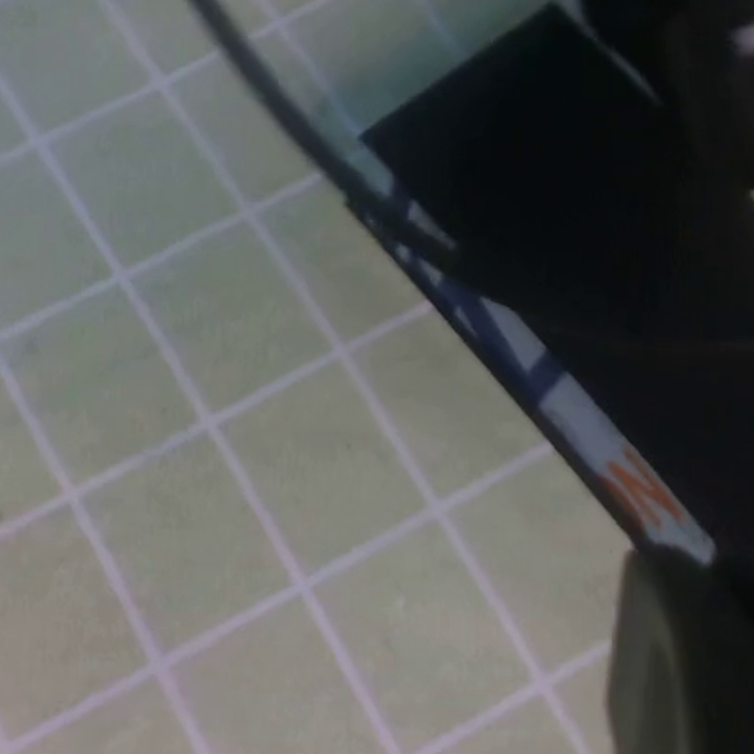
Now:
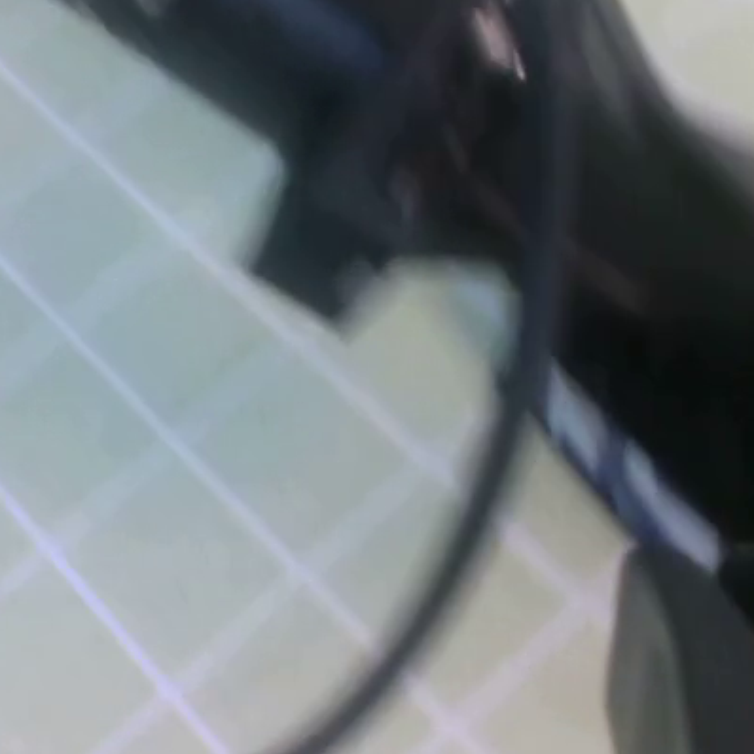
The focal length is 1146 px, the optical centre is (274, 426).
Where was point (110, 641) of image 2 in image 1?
[70, 221]
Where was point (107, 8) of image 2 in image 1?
moved
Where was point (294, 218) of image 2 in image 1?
moved
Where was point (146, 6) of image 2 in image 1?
moved
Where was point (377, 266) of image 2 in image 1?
moved
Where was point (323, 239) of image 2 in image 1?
moved
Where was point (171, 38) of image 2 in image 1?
moved
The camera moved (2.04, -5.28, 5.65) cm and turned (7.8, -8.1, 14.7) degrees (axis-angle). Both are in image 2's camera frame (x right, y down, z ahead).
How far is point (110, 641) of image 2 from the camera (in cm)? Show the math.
In image 1: (70, 221)
Lens distortion: small
Corrected for the turn = (70, 221) rotated by (-7.8, 8.1, -14.7) degrees = (210, 416)
Shift in y = 416 - 641 = -225 px
Pixels from centre = 416 - 426 = -10 px
Depth = (focal length × move down - pixels from centre × move ahead) / shift = (1146 × (-5.28) - (-10) × 5.65) / (-225) = (-6050.88 - (-56.5)) / (-225) = -5994.38 / (-225) = 26.6 cm
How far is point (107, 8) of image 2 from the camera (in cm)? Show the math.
In image 1: it moved, so can't triangulate
Depth ≈ 18.7 cm
